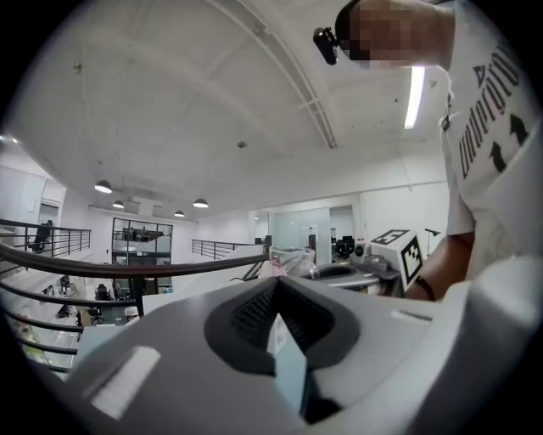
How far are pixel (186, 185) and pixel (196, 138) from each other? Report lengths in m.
2.996
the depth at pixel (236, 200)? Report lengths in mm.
4680
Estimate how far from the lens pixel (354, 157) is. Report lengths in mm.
2571
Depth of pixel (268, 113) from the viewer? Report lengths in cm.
218.5
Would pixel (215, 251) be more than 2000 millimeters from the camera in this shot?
yep
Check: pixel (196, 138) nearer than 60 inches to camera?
nope
